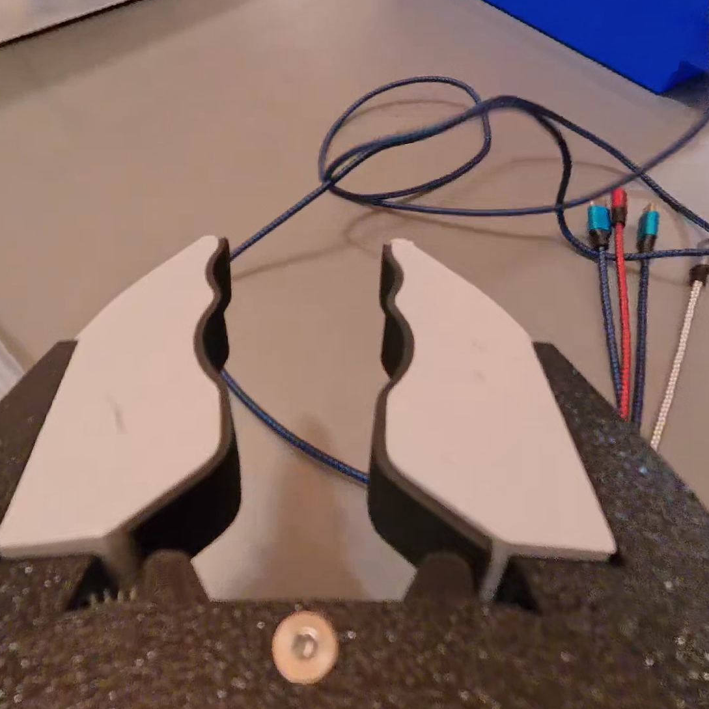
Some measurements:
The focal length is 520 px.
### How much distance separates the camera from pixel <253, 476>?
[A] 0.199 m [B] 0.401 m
[A] 0.199 m

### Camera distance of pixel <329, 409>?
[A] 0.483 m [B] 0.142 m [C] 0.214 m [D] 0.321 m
[C] 0.214 m

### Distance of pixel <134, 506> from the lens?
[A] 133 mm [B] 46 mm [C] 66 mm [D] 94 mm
[C] 66 mm

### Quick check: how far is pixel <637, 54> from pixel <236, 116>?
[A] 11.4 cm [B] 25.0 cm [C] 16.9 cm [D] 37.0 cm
[B] 25.0 cm

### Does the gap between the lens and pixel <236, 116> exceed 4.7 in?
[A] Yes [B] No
[A] Yes

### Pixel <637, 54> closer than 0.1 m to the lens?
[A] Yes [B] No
[B] No

